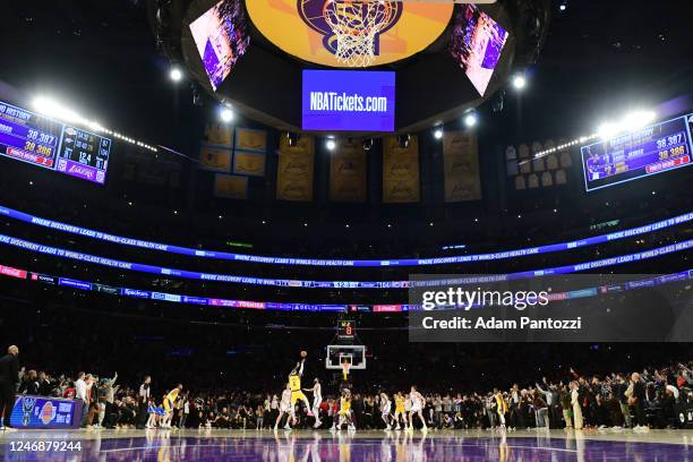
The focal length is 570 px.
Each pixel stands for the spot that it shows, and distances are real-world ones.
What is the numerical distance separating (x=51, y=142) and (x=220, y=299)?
13.9 m

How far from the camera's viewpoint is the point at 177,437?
13.6 meters

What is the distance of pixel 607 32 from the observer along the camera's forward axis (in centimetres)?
2142

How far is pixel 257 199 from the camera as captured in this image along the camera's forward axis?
3797 cm

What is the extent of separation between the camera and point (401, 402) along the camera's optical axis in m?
22.3

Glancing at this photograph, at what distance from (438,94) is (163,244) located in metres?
23.7

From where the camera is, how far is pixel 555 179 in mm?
33406

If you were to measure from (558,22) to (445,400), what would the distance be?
54.7 feet

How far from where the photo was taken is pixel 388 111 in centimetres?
1777

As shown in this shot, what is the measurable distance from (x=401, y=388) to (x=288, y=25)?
24.2 meters

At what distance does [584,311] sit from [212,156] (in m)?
24.3

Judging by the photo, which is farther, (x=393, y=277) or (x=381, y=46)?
(x=393, y=277)

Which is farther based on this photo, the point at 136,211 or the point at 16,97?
the point at 136,211

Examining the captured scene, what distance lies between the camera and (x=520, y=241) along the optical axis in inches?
1443

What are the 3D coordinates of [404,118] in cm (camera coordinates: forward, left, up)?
(1792, -184, 355)

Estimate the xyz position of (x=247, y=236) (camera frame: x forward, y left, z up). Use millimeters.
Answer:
(38875, 6772, -348)

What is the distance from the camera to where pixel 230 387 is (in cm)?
3388

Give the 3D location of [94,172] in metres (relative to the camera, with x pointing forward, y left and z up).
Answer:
(30.34, 13.44, 3.11)

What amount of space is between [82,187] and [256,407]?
17.3 metres

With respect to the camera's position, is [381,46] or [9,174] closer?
[381,46]

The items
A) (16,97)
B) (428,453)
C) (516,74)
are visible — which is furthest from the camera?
(16,97)

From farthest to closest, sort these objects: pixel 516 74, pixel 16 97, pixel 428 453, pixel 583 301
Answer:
pixel 583 301
pixel 16 97
pixel 516 74
pixel 428 453

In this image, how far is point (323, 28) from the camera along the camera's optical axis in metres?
17.4
